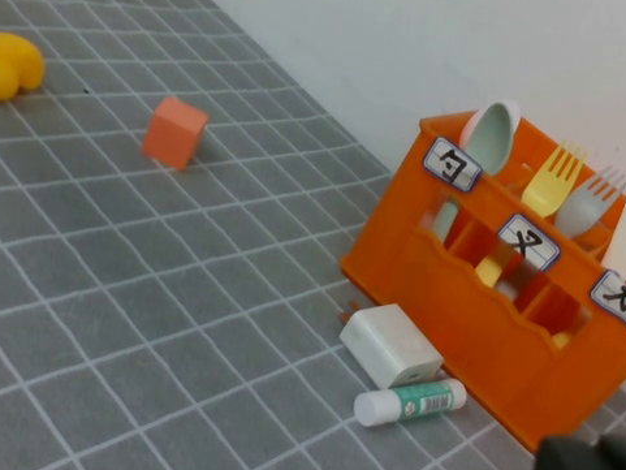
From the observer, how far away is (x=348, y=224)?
663mm

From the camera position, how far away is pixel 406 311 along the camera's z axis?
0.582 m

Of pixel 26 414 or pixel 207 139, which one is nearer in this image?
pixel 26 414

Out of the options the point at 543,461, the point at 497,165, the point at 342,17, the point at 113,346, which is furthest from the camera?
the point at 342,17

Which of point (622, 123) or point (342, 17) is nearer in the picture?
point (622, 123)

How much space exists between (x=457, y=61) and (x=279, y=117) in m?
0.170

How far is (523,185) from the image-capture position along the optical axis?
22.40 inches

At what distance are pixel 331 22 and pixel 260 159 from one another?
21.6cm

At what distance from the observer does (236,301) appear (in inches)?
20.42

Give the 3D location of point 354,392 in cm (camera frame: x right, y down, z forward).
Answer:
(2.7, 10.1, 50.5)

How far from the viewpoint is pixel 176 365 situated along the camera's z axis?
449 mm

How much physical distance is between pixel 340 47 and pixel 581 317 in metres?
0.411

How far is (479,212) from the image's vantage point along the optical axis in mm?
528

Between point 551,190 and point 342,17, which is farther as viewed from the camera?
point 342,17

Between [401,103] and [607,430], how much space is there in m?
0.354

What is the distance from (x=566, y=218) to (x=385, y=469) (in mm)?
218

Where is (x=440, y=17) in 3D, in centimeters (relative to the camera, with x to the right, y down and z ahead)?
(11.5, -19.7, 74.2)

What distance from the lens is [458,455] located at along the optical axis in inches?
19.93

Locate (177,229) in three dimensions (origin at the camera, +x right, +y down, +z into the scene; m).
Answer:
(-0.094, -0.004, 0.546)

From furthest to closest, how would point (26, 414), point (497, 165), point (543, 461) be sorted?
point (497, 165) → point (26, 414) → point (543, 461)

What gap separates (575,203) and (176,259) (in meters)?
0.274

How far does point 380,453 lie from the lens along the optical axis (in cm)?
47.3

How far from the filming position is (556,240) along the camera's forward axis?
499 millimetres
